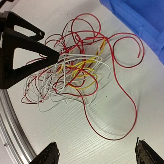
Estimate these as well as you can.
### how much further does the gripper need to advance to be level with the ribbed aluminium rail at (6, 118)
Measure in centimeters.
about 14.0cm

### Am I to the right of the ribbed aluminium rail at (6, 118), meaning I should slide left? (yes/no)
yes

